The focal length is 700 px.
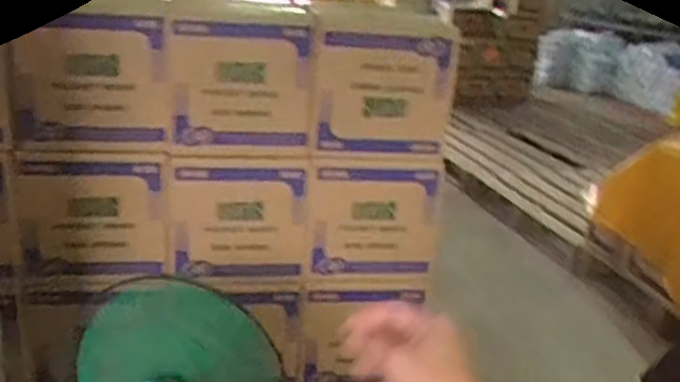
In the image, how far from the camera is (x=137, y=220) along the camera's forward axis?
57.16 inches

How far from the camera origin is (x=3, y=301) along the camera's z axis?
143.5cm

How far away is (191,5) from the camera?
54.80 inches

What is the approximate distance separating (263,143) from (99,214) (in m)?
0.368

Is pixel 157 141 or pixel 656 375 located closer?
pixel 656 375

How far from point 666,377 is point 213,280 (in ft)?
2.950

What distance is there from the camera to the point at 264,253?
1523 millimetres

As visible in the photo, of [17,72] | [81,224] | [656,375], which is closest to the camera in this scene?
[656,375]

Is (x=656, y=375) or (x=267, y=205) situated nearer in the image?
(x=656, y=375)

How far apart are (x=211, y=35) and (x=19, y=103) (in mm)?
385

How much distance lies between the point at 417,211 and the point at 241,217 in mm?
378

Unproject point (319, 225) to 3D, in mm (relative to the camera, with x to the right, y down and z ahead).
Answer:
(-44, 73, 1510)

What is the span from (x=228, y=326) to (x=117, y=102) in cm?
50.3

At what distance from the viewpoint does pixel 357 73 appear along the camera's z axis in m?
1.422

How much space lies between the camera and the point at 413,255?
158.4cm

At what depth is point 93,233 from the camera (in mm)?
1446

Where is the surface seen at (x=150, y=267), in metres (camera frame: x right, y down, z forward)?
(-0.400, 0.161, 1.480)

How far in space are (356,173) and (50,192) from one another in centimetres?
62.2

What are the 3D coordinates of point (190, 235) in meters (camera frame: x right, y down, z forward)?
(-0.318, 0.095, 1.490)

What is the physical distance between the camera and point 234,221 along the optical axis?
1489 mm

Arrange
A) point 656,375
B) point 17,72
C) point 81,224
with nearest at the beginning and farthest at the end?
point 656,375 → point 17,72 → point 81,224

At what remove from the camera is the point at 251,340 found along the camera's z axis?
1.184 meters

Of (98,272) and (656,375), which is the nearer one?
(656,375)
